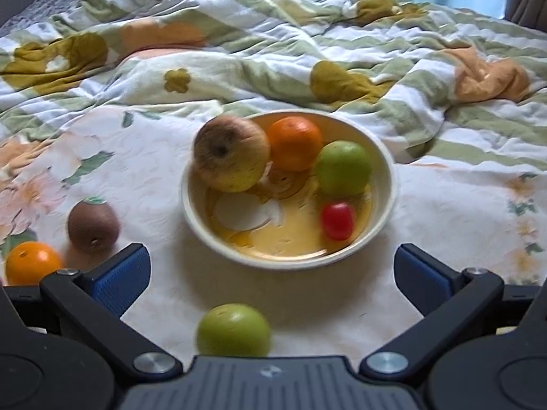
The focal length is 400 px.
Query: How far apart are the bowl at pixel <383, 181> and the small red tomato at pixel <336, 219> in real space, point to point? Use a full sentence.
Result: The Euclidean distance from the bowl at pixel <383, 181> to the small red tomato at pixel <336, 219> measures 2.6 inches.
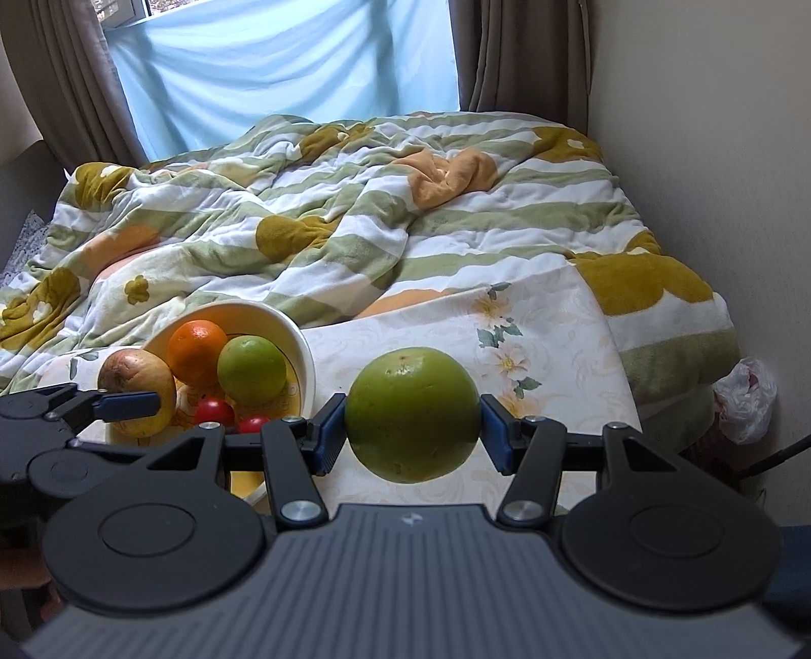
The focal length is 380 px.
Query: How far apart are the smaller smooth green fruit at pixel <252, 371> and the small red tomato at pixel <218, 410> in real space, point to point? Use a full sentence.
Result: The Euclidean distance from the smaller smooth green fruit at pixel <252, 371> to the small red tomato at pixel <218, 410> measures 1.6 inches.
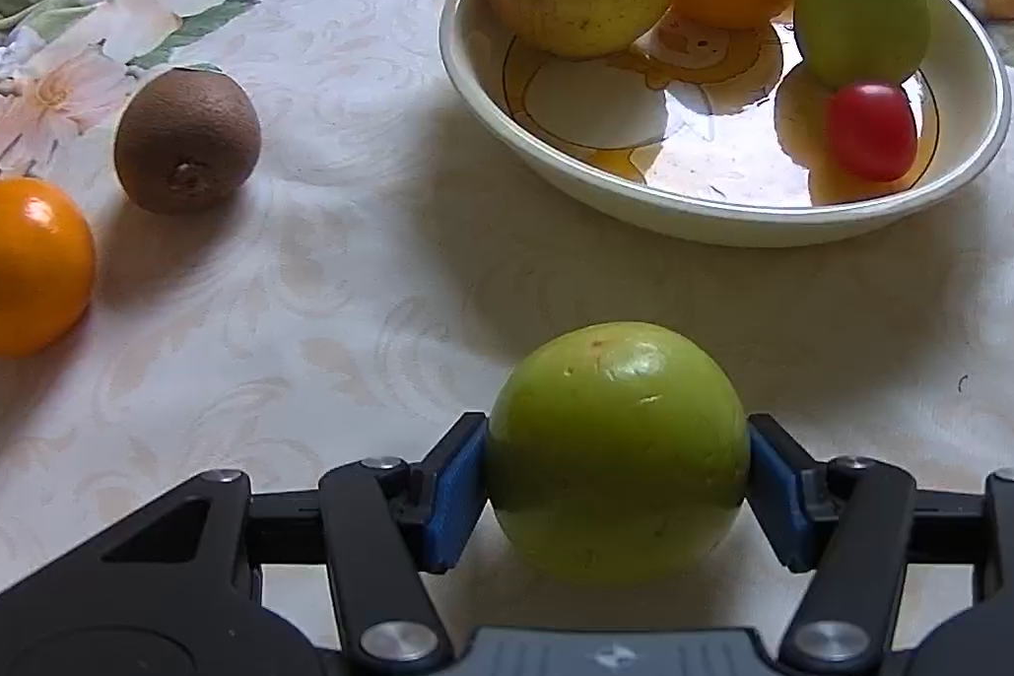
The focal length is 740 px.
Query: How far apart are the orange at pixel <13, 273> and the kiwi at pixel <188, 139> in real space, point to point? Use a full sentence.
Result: The Euclidean distance from the orange at pixel <13, 273> to the kiwi at pixel <188, 139> measures 2.7 inches.
